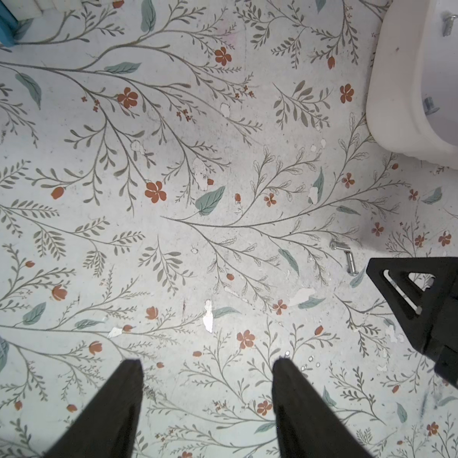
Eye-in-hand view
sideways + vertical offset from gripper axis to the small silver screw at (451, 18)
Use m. 0.236 m to the right, 0.146 m up
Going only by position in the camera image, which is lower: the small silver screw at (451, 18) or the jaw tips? the jaw tips
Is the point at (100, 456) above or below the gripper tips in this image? below
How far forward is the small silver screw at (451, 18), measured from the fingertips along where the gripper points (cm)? 24.9 cm
